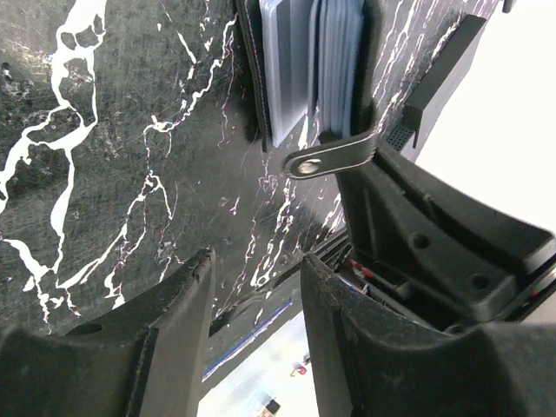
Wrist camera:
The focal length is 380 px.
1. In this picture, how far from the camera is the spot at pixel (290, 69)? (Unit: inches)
Estimated at 8.3 in.
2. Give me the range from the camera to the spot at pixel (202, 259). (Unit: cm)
Somewhere near 13.0 cm.
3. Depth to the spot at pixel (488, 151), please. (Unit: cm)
That's 72.9 cm.
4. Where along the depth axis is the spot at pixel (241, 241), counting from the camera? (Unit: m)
It's roughly 0.309 m from the lens.
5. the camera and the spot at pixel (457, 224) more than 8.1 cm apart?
Yep.
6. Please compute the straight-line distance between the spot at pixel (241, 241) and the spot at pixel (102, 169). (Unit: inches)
My estimate is 6.5 in.
